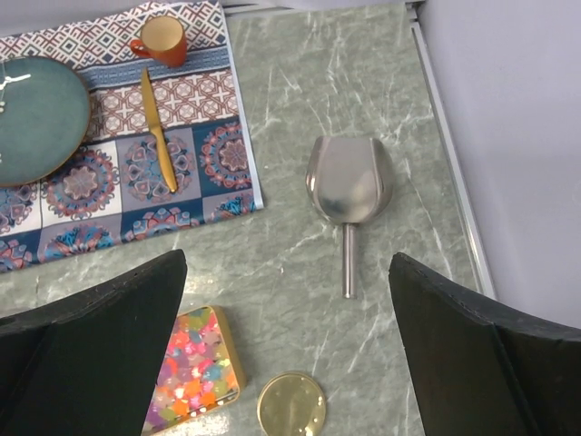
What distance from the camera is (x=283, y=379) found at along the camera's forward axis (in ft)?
1.468

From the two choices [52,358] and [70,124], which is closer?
[52,358]

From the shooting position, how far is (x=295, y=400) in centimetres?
44.0

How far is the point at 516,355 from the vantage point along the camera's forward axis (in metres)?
0.062

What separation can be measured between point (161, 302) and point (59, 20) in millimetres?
678

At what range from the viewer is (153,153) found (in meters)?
0.531

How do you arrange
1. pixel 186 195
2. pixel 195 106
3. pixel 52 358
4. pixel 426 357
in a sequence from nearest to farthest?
pixel 52 358 → pixel 426 357 → pixel 186 195 → pixel 195 106

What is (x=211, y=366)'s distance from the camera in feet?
1.468

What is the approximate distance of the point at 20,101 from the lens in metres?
0.544

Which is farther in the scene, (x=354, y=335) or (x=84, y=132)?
(x=84, y=132)

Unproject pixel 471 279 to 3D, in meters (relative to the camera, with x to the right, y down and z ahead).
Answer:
(0.239, 0.086, 0.487)

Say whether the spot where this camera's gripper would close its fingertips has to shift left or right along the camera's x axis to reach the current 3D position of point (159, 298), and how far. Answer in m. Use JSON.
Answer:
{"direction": "left", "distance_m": 0.043}

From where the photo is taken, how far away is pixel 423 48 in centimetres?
58.0

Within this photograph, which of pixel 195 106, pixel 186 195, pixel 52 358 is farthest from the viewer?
pixel 195 106

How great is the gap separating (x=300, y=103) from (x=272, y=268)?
0.257m

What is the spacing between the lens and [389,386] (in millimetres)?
453

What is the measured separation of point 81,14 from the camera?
1.921 ft

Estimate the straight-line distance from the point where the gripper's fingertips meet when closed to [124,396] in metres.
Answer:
0.073

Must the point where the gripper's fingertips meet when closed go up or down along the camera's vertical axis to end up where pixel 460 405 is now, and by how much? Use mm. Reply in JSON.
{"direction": "down", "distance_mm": 26}

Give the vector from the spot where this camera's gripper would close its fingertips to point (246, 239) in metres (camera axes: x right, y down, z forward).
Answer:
(-0.066, 0.014, 0.352)

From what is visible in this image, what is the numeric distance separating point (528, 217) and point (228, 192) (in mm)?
396

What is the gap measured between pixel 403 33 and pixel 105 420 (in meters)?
0.649

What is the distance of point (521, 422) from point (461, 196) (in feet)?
1.636

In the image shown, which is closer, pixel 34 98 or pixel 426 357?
pixel 426 357

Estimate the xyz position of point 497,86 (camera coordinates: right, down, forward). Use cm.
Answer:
(26.1, -16.9, 46.3)

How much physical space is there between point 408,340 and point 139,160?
50.5 centimetres

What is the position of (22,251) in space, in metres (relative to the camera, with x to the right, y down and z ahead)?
(-0.380, 0.048, 0.488)
